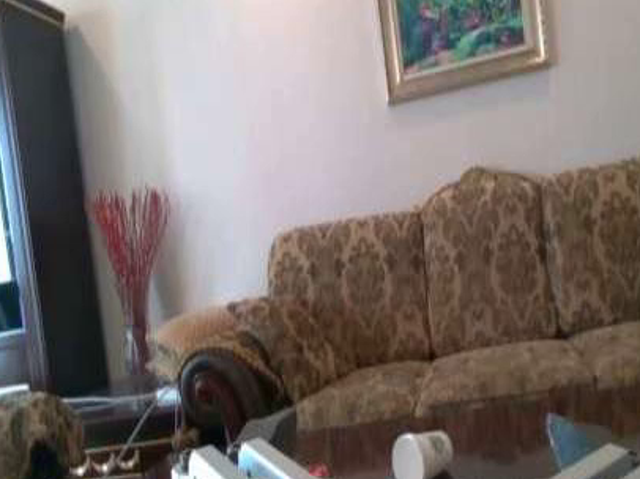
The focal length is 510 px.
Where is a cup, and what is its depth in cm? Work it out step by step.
Position in the image: (421, 456)
Endpoints: (391, 456), (453, 456)
Size in the image = 453 - 391 = 62 px
Real size ~ 11.1 cm
Depth = focal length * real size / size in the image = 510 * 11.1 / 62 = 91.3 cm
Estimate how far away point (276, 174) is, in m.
2.732
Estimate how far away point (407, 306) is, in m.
2.287
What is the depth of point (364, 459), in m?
1.069
